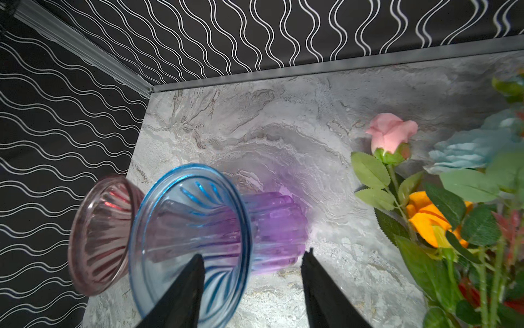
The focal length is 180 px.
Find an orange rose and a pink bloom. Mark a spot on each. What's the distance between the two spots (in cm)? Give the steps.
Orange rose: pixel (428, 220), depth ≈ 20.7 cm
Pink bloom: pixel (390, 131), depth ≈ 24.2 cm
Gap across the image ≈ 10.0 cm
Depth gap = 24.2 − 20.7 = 3.5 cm
Straight-line distance = √(gap across the image² + depth gap²) = √(10.0² + 3.5²) = 10.6 cm
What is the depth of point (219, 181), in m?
0.13
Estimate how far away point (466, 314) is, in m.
0.17
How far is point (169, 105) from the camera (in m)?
0.52
